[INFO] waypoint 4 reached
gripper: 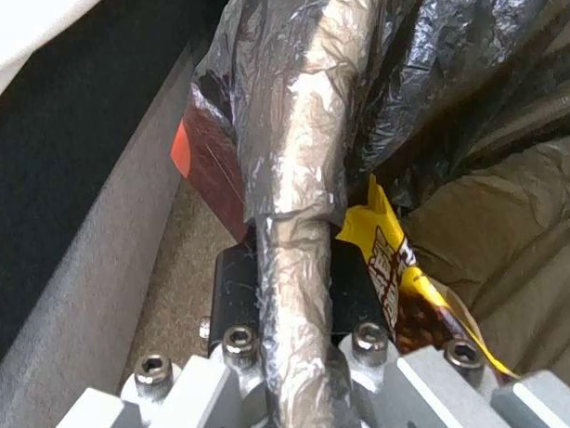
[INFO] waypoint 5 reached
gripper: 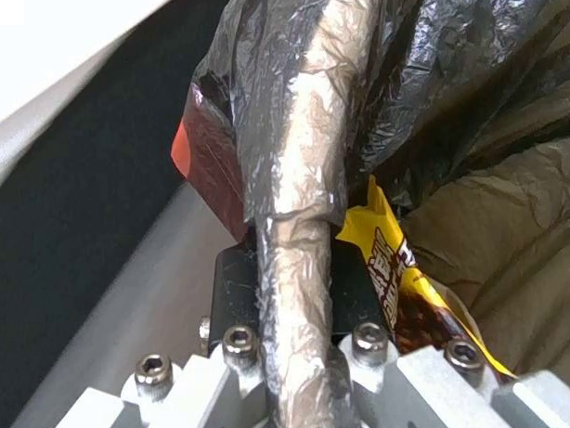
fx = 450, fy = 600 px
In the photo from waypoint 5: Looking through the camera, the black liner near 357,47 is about 10.1cm away.
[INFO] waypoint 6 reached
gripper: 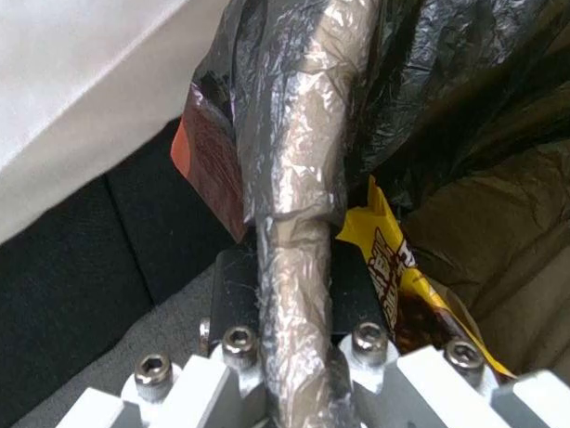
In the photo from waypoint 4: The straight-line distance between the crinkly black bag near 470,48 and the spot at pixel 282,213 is 6.5cm.
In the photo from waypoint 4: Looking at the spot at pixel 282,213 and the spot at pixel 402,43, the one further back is the spot at pixel 402,43.
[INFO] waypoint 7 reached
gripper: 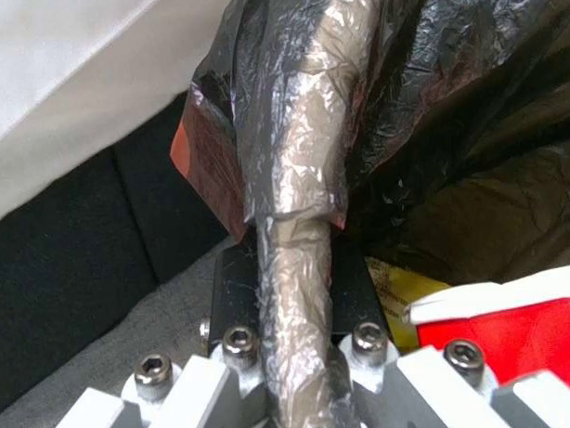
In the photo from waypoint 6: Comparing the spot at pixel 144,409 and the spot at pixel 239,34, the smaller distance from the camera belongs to the spot at pixel 144,409.
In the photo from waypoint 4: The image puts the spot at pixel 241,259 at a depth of 12.1cm.
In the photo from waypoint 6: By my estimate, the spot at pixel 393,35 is 11.5cm from the camera.
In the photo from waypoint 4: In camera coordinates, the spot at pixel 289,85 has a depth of 9.5cm.
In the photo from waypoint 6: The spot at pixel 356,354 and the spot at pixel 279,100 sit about 4.4cm from each other.
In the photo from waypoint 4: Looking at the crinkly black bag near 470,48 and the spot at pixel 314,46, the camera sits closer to the spot at pixel 314,46.
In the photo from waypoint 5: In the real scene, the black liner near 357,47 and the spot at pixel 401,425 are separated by 5.9cm, point to point.
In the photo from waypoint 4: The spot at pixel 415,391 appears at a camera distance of 7.6cm.
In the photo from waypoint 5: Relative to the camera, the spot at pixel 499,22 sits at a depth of 11.9cm.
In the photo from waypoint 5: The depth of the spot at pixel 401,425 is 8.2cm.
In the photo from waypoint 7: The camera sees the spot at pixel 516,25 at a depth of 12.3cm.
